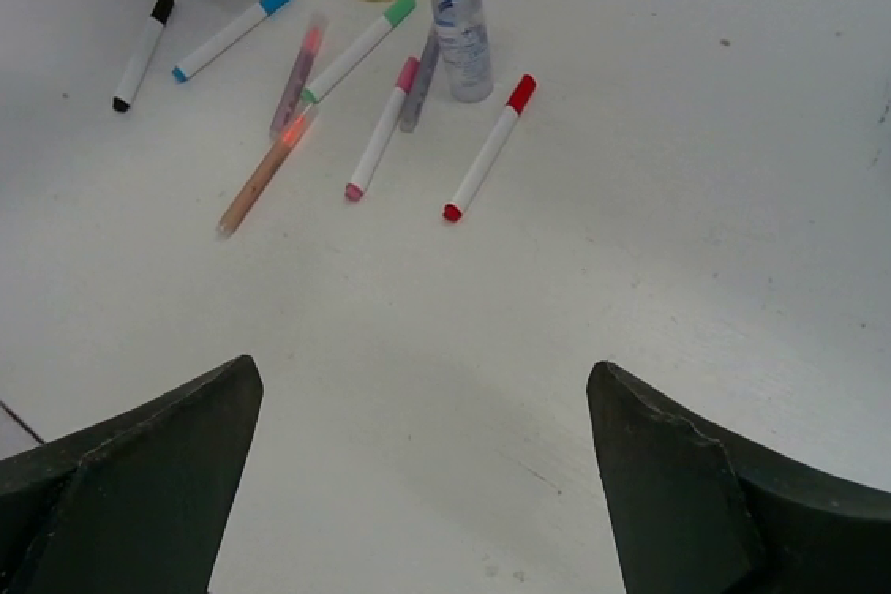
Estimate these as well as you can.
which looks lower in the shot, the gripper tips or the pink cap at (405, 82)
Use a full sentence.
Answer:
In the shot, the gripper tips appear lower than the pink cap at (405, 82).
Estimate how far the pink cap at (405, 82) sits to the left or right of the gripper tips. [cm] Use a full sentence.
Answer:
The left-right offset of the pink cap at (405, 82) with respect to the end effector is 2.8 cm left.
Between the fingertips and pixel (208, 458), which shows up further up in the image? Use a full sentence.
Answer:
The fingertips are further up in the image.
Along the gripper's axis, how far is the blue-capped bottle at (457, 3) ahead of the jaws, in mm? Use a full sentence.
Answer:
Ignoring sideways offset, the blue-capped bottle at (457, 3) is ahead of the fingertips along the gripper's axis by 293 mm.
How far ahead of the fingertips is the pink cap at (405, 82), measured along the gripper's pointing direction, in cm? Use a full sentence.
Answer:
The pink cap at (405, 82) lies ahead of the gripper tips, along the gripper axis, by 33.2 cm.
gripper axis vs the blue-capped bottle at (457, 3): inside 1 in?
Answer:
No.
